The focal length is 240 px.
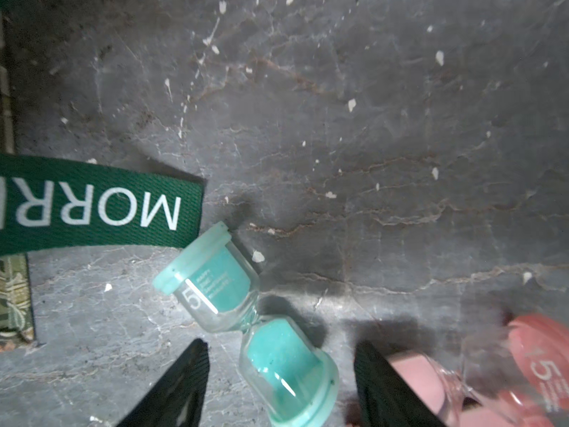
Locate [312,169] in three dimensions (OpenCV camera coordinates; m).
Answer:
(0.016, -0.023, 0.137)

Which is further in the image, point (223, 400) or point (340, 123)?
point (223, 400)

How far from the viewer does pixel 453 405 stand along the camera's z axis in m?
0.121

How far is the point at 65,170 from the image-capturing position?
0.104 meters

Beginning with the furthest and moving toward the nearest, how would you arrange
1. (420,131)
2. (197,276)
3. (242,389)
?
(242,389) → (420,131) → (197,276)

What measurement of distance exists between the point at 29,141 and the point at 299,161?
0.162 metres

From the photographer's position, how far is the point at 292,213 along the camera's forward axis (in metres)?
0.141

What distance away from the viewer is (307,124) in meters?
0.134

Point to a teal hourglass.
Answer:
(247, 317)

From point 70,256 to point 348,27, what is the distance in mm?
207

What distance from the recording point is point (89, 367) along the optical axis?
15.9 cm

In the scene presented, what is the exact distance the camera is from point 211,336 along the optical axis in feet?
0.498

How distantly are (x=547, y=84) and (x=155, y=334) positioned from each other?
0.860 ft

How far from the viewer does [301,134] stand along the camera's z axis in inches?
5.32

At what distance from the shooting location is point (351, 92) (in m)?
0.131

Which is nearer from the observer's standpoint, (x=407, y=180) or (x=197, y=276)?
(x=197, y=276)

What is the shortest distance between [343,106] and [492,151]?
8.6cm

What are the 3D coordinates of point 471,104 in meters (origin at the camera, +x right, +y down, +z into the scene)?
(0.101, -0.055, 0.129)
